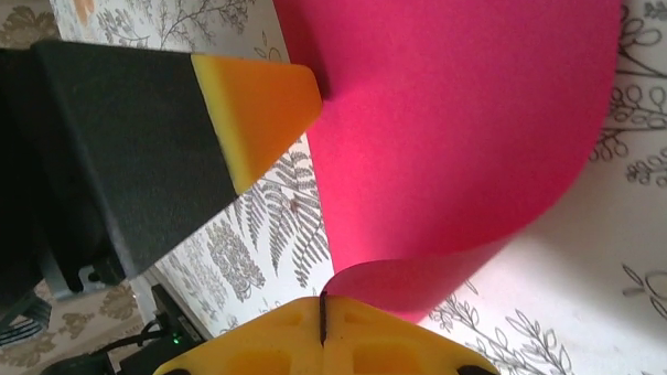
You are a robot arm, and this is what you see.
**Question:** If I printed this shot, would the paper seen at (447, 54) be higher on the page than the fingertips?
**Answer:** yes

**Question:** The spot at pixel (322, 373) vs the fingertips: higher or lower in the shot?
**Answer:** lower

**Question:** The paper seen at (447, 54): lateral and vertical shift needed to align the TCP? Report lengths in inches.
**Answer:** 1.1 right, 2.0 up

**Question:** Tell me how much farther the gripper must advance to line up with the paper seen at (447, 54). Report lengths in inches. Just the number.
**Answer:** 0.9

